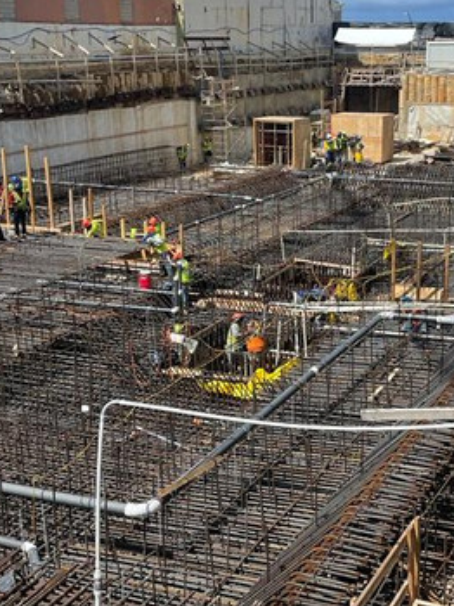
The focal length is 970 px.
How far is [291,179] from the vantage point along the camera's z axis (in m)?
31.6

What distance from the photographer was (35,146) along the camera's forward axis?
108 ft

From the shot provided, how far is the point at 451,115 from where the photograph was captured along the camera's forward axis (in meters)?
42.5

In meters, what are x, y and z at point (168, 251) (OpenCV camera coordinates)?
(-1.17, -1.04, 19.99)

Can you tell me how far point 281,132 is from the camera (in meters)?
36.6

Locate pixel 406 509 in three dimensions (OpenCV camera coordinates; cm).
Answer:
(183, 211, 977)

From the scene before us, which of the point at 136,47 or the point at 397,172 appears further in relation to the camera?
the point at 136,47

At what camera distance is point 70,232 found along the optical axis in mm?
23671

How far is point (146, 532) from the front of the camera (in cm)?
965

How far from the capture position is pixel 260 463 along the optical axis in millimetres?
11405

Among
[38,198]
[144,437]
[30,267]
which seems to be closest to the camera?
[144,437]

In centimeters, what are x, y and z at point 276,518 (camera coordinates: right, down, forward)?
(52, 224, 1004)

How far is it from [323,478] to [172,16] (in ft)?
126

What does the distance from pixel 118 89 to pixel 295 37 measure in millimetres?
23259

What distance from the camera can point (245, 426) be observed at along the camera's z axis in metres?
10.9

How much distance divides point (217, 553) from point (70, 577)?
4.73 feet

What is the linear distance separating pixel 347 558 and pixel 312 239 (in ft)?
50.6

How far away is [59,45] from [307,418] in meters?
28.8

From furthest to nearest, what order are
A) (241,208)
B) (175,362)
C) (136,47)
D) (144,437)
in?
1. (136,47)
2. (241,208)
3. (175,362)
4. (144,437)

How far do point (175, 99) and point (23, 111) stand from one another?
9.16 metres

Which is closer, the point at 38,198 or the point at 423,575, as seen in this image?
the point at 423,575

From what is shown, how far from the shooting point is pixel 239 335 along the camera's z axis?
1607 centimetres
